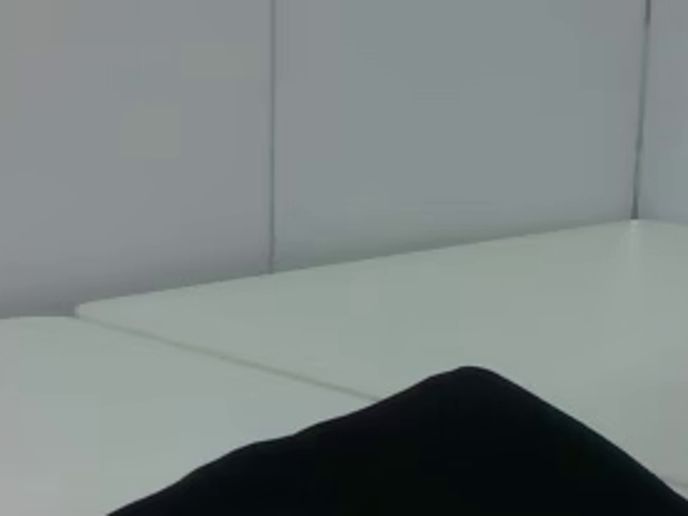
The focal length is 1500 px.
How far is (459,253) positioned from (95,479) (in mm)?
586

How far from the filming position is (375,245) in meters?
1.104

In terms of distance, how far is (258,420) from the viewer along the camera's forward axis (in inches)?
26.29

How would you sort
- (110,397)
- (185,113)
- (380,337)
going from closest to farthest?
(110,397) < (380,337) < (185,113)

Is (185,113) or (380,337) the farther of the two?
(185,113)

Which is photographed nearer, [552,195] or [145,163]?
[145,163]

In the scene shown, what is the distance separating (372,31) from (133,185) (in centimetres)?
22.0

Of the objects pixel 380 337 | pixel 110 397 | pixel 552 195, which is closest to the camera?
pixel 110 397

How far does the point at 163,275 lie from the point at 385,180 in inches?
7.84

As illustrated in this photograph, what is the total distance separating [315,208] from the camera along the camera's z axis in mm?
1060

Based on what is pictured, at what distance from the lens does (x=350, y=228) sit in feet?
3.558

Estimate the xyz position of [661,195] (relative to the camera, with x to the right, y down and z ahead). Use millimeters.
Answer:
(268, -53, 1274)

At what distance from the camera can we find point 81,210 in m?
0.934

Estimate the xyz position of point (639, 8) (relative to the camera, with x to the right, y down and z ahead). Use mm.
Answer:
(244, -206, 1250)

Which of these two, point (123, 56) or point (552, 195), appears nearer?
point (123, 56)

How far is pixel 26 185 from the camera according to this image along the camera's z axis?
35.65 inches

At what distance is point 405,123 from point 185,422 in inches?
19.08

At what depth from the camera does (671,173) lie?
4.148 feet

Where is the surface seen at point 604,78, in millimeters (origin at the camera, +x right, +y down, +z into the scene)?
(213, -147, 1238)

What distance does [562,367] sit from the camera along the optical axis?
77.0cm

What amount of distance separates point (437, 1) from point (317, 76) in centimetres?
12.2

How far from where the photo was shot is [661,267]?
107.7cm

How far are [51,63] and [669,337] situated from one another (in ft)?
1.297
